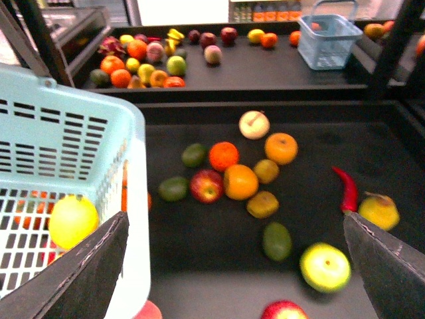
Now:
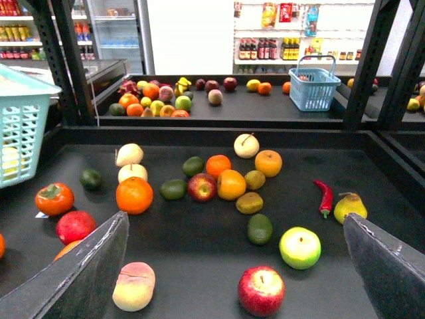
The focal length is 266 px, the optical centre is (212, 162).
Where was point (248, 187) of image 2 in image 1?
[259, 183]
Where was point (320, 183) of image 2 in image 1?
[341, 173]
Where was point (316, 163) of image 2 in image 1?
[334, 143]
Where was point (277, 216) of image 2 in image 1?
[294, 219]
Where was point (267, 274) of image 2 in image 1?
[292, 315]
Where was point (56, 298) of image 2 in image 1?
on the gripper
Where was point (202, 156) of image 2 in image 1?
[203, 138]
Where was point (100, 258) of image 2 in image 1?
on the gripper
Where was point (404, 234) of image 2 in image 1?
out of view
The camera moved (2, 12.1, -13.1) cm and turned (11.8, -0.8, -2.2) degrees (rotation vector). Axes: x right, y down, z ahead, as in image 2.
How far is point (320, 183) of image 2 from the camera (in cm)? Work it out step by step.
In image 1: (341, 173)
Lens distortion: small
Corrected for the turn = (341, 173) rotated by (-11.8, 0.8, 2.2) degrees = (348, 235)
Shift in y = 235 - 183 = 52 px
Pixels from centre = 235 - 162 = 73 px
Depth = (focal length * move down - pixels from centre * move ahead) / shift = (266 * 12.1 - 73 * (-13.1)) / 52 = (3218.6 - (-956.3)) / 52 = 4174.9 / 52 = 80.3 cm
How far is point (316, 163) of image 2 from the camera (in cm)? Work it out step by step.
In image 1: (334, 143)
Lens distortion: small
Corrected for the turn = (334, 143) rotated by (-11.8, 0.8, 2.2) degrees = (339, 203)
Shift in y = 203 - 163 = 40 px
Pixels from centre = 203 - 162 = 41 px
Depth = (focal length * move down - pixels from centre * move ahead) / shift = (266 * 12.1 - 41 * (-13.1)) / 40 = (3218.6 - (-537.1)) / 40 = 3755.7 / 40 = 93.9 cm
